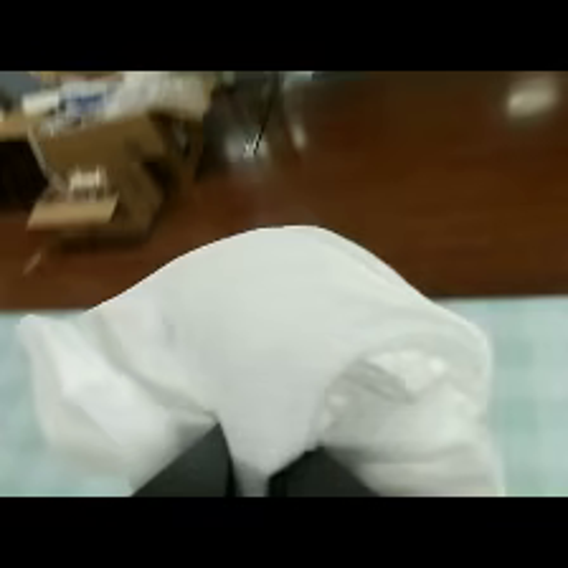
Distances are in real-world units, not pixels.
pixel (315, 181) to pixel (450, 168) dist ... 19.5 cm
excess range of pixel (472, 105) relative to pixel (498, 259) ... 20.0 cm
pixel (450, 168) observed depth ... 82.3 cm
